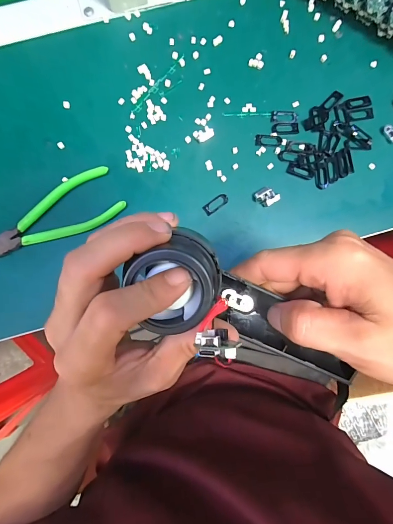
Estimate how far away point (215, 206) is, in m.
0.311
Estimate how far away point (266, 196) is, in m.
0.310
